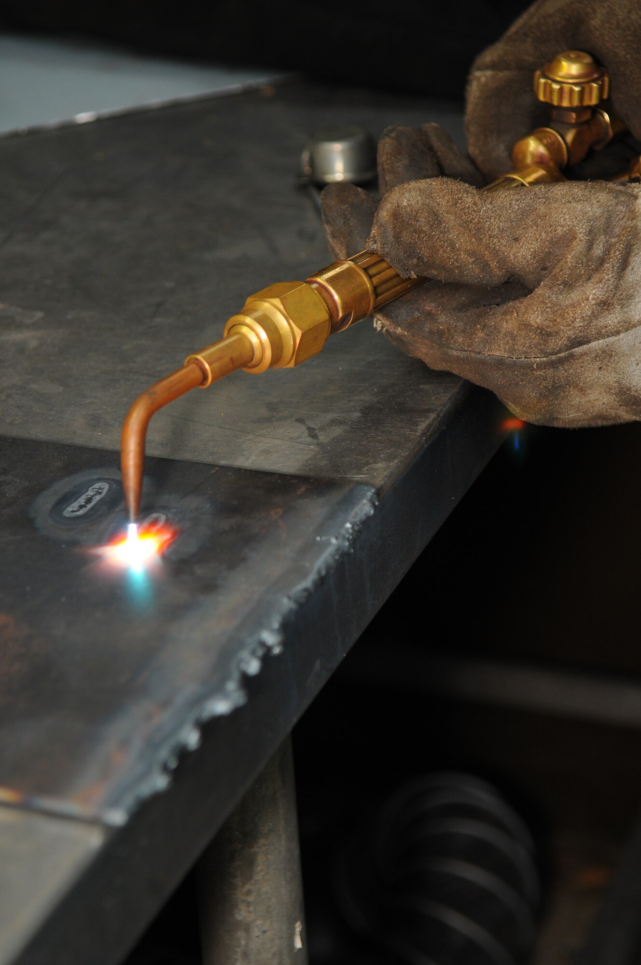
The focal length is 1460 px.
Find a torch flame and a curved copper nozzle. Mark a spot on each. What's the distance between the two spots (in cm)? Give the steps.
Torch flame: at (138, 546), depth ≈ 38.3 cm
Curved copper nozzle: at (165, 394), depth ≈ 36.8 cm
Offset in the image plane ≈ 4.0 cm
Depth offset = 38.3 - 36.8 = 1.5 cm
Straight-line distance = sqrt(offset in the image plane^2 + depth offset^2) = sqrt(4.0^2 + 1.5^2) = 4.3 cm
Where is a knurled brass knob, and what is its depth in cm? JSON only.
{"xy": [571, 81], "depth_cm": 46.0}
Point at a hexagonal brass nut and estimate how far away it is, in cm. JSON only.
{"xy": [285, 323], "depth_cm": 38.4}
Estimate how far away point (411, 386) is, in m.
0.450
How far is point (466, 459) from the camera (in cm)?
44.2
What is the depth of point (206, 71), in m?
0.816
